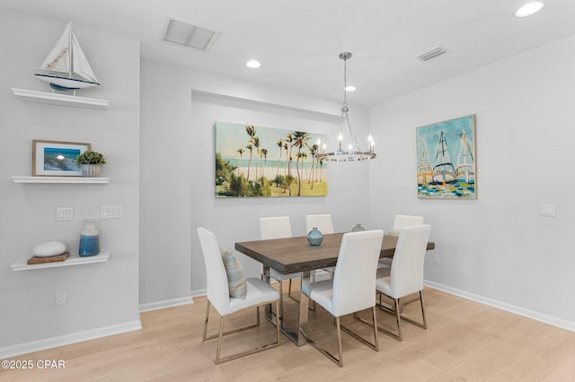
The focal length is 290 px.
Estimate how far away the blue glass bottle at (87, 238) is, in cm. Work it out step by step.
Endpoints: (88, 219), (88, 256)
Real span: about 31.8 cm
Span in pixels = 256 - 219 = 37 px
Depth = focal length * real span / span in pixels = 290 * 31.8 / 37 = 249.2 cm
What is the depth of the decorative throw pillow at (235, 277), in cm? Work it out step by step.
Endpoints: (230, 250), (240, 298)
Real span: about 37.8 cm
Span in pixels = sqrt((240 - 230)^2 + (298 - 250)^2) = 49 px
Depth = focal length * real span / span in pixels = 290 * 37.8 / 49 = 223.7 cm
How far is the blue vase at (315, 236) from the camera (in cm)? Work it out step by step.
Endpoints: (314, 227), (314, 246)
Real span: about 18.8 cm
Span in pixels = 246 - 227 = 19 px
Depth = focal length * real span / span in pixels = 290 * 18.8 / 19 = 286.9 cm
